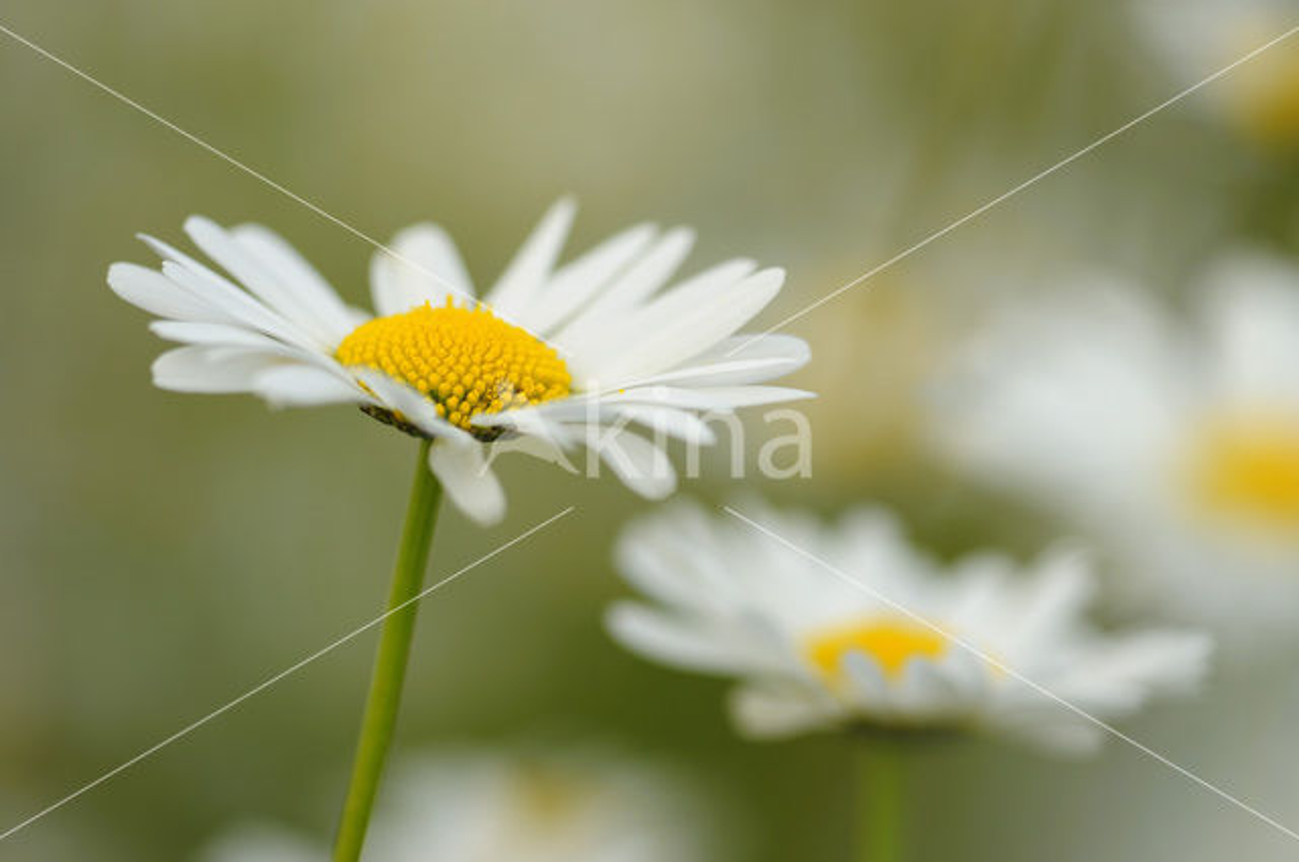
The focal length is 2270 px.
Q1. distance camera the yellow disc floret seen at [459, 360]
Give it in centimeters. Answer in a sentence.
A1. From the viewpoint of this photo, the yellow disc floret seen at [459, 360] is 15.5 cm away.

Q2. Straight-line distance, the white daisy seen at [480, 347] to the point at [508, 382] in centimeters? Answer in a sentence.
A2. The direct distance between the white daisy seen at [480, 347] and the point at [508, 382] works out to 0.3 cm.

Q3. closer to camera: the point at [1007, 719] or the white petal seen at [680, 329]? Answer in a sentence.
A3. Of the point at [1007, 719] and the white petal seen at [680, 329], nearest the camera position is the white petal seen at [680, 329].

Q4. Does the point at [386, 686] appear deeper in the image than the point at [611, 299]? Return a boolean.
A4. False

Q5. I want to know how far the white daisy seen at [480, 347] is from the camera. Give it in centimeters. Answer in a sentence.
A5. Looking through the camera, the white daisy seen at [480, 347] is about 15.7 cm away.

Q6. So how far away from us is the point at [508, 382] in this picture in centimeters? Answer in a sentence.
A6. In camera coordinates, the point at [508, 382] has a depth of 15.7 cm.

Q7. Give an estimate of the distance between the white petal seen at [680, 329] and the yellow disc floret seen at [459, 360]. Give it in centimeters. Answer in a sentence.
A7. The distance from the white petal seen at [680, 329] to the yellow disc floret seen at [459, 360] is 1.6 cm.

